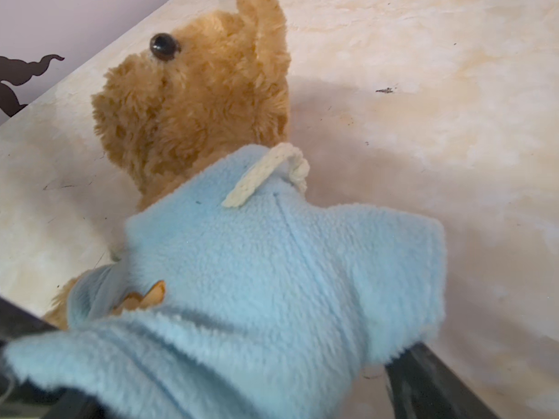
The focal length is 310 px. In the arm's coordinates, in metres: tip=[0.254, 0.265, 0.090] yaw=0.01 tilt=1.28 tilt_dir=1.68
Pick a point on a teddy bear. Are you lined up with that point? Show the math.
Teddy bear: pixel (194, 99)
Where the gripper would land if it went straight down: (261, 340)
Error right in the picture ≈ -0.032 m
Error up in the picture ≈ 0.109 m
Picture right, in the arm's axes = (cos(yaw), sin(yaw)) = (cos(0.01), sin(0.01)) = (1.000, 0.010)
Picture up, in the arm's axes = (-sin(yaw), cos(yaw)) = (-0.010, 1.000)
Move = error right * picture right + error up * picture up = -0.032 * (1.000, 0.010) + 0.109 * (-0.010, 1.000) = (-0.033, 0.109) m
Target = tip + move = (0.254, 0.265) + (-0.033, 0.109) = (0.221, 0.374) m
Length of the move = sqrt((-0.033)^2 + 0.109^2) = 0.114 m
Lined up (within 0.02 m)? 0.114 >= 0.02, so no
